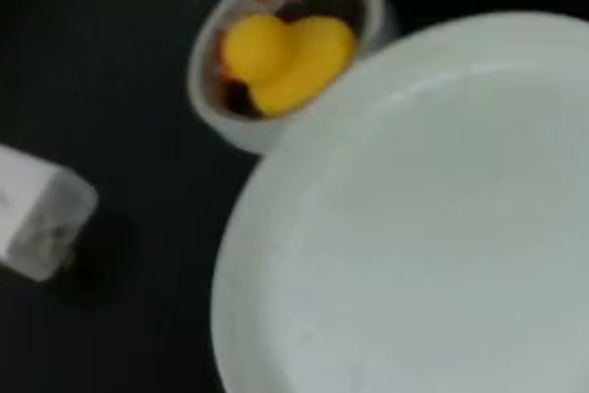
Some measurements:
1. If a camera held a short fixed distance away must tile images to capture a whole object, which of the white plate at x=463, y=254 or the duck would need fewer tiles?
the duck
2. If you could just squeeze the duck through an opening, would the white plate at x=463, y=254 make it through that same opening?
no
